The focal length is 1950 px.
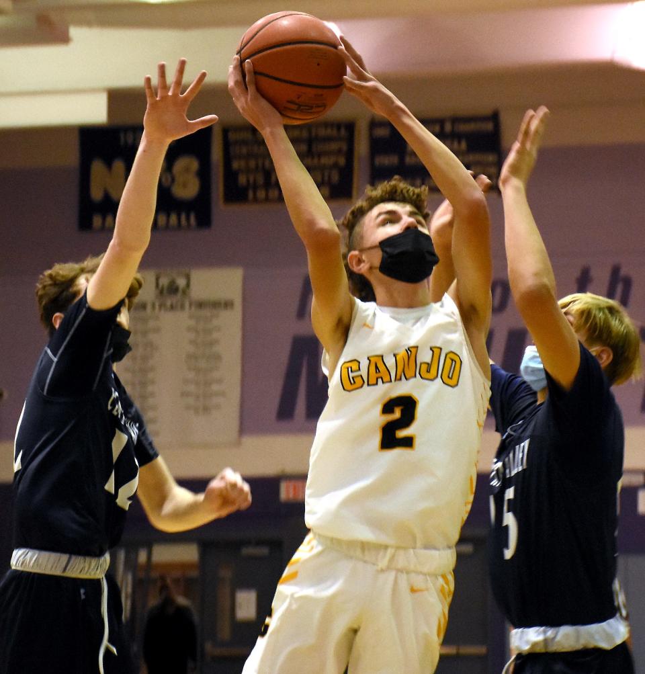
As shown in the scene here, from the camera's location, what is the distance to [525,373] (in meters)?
6.49

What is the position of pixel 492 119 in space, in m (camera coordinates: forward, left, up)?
(15.35, -1.33, 1.71)

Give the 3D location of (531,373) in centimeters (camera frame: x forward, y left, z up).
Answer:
(645, -69, -12)

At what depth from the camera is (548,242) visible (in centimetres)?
1499

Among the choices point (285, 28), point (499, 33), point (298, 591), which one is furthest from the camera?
point (499, 33)

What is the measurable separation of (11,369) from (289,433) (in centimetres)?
240

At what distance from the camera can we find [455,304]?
6004 mm

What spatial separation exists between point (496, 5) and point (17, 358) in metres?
5.22

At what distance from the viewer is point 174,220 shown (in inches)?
625

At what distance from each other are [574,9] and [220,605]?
4.96 metres

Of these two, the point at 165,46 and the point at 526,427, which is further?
the point at 165,46

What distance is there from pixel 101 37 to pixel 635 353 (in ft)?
28.8

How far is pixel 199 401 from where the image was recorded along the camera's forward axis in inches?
604

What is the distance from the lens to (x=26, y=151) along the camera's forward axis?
16516mm

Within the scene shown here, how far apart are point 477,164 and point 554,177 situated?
62cm

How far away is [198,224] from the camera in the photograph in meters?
15.8

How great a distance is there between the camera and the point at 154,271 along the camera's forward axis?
1577 centimetres

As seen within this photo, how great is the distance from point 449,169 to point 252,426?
31.6 ft

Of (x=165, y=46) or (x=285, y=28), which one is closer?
(x=285, y=28)

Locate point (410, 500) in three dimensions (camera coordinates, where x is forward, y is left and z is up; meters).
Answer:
(5.25, -0.24, -0.44)

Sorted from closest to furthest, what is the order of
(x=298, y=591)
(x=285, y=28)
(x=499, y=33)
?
(x=298, y=591)
(x=285, y=28)
(x=499, y=33)

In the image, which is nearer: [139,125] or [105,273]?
[105,273]

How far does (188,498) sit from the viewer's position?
6961mm
